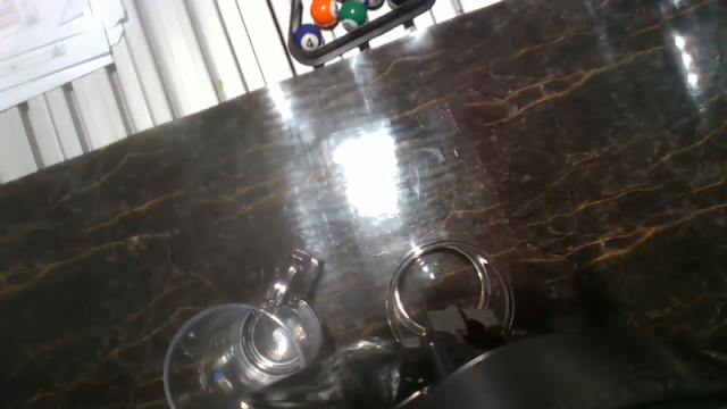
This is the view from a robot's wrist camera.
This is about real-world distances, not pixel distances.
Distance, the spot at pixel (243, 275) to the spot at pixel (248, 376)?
My estimate is 8.7 cm.
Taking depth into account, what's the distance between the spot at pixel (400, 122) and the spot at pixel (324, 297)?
17.0 cm
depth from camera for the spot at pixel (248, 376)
Approximately 42.7 cm.
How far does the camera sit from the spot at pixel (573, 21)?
The spot at pixel (573, 21) sits about 45.6 cm away.
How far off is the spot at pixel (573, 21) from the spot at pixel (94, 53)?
Somewhere around 43.4 cm.
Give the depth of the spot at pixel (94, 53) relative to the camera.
It's roughly 47.6 cm from the lens.
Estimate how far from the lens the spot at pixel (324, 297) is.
I'd estimate 45.7 cm.
